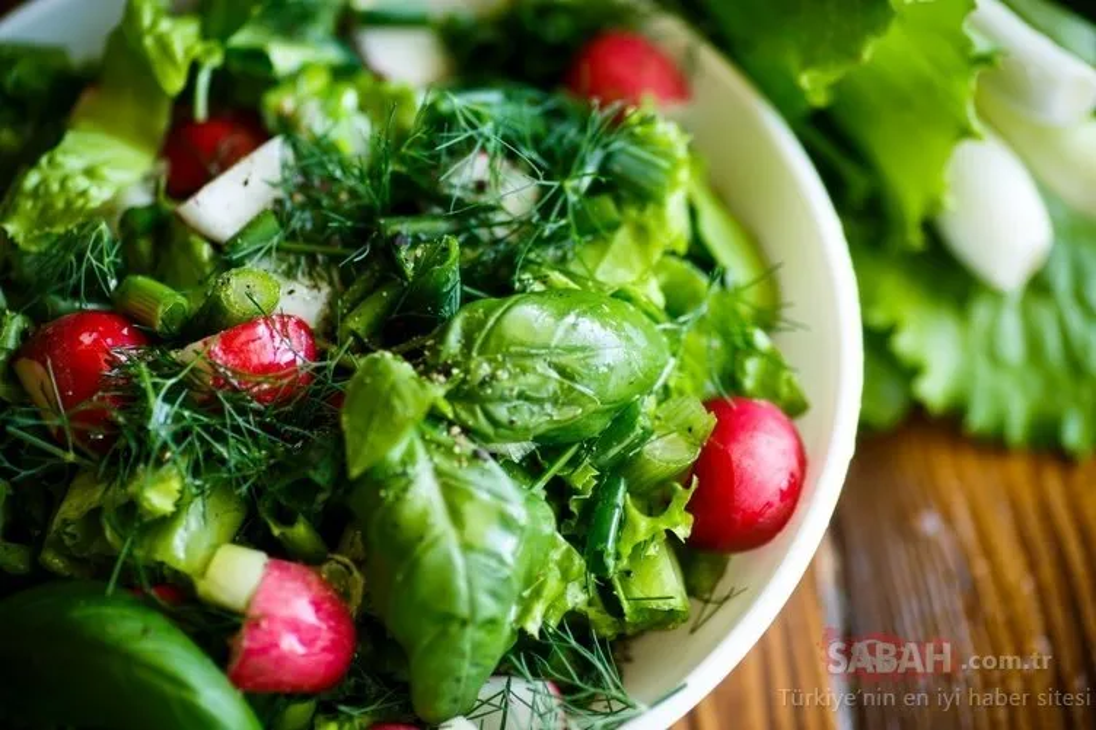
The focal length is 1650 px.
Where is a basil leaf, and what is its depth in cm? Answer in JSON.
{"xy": [451, 563], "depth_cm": 29.0}
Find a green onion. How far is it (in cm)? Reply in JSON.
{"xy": [605, 526], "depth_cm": 32.5}
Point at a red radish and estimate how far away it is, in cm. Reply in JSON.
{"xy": [280, 622], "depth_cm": 29.4}
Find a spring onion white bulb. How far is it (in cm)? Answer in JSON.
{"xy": [994, 214], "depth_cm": 42.3}
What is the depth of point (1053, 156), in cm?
44.1
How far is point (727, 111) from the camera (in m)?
0.412
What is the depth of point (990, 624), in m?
0.410
